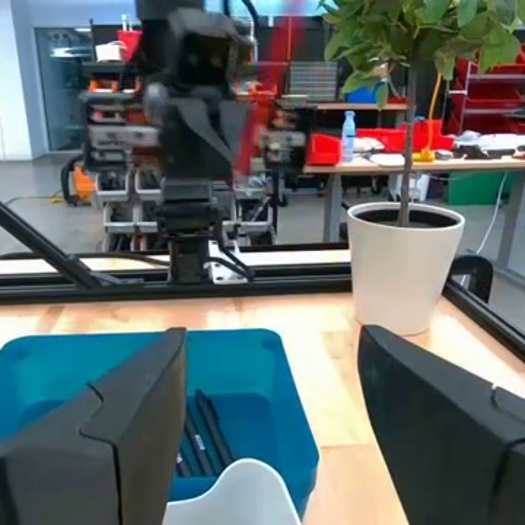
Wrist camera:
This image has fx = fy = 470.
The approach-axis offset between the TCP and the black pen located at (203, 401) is 27.1 cm.
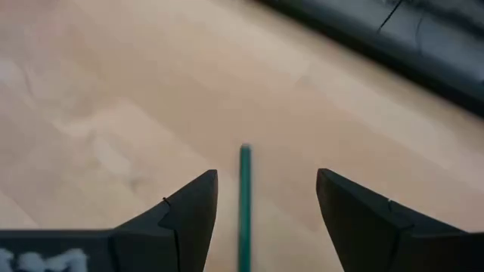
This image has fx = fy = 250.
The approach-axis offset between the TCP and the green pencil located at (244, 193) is 4.1 cm.
